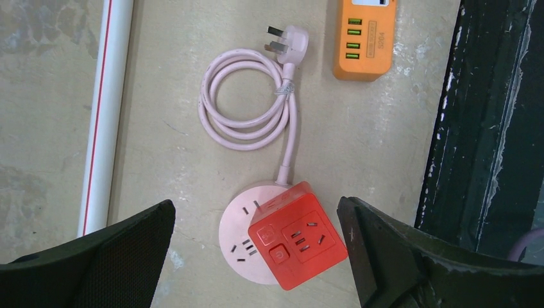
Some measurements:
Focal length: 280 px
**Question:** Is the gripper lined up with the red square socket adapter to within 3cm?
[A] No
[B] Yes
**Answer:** A

